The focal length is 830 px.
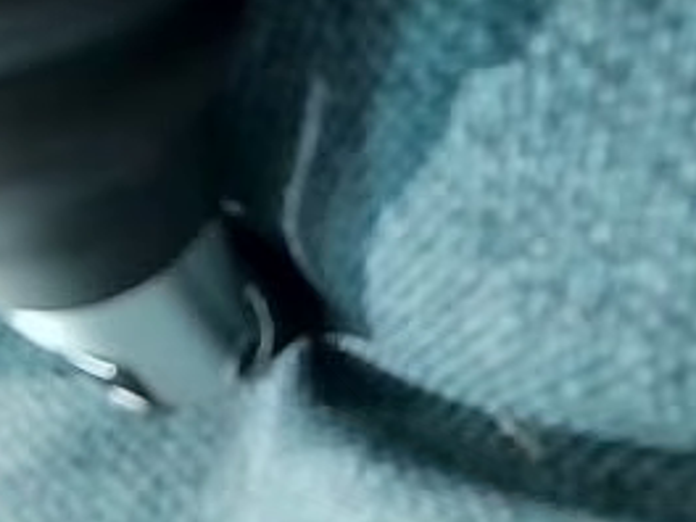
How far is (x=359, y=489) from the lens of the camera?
0.069 metres

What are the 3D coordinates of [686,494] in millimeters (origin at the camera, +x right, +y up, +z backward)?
(23, -16, -55)

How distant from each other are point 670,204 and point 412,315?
0.91 inches

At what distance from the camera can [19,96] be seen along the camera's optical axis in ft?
0.206

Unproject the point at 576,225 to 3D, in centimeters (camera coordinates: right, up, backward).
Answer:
(1.5, 0.2, -5.4)

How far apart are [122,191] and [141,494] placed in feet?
0.114

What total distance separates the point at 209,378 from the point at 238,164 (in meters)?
0.026

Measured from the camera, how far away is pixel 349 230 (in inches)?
2.58

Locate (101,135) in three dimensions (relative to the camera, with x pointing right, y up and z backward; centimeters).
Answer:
(-1.9, 1.0, -6.7)

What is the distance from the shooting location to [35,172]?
68 millimetres

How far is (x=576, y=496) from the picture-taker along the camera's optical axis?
60mm

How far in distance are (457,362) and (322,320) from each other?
0.73 inches

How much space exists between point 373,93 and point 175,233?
2.8 cm

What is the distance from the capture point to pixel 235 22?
2.67 inches

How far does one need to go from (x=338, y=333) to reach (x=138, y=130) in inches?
0.99

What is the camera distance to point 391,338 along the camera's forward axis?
0.069 m

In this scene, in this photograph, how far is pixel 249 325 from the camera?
88 mm

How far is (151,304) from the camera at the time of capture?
82 mm
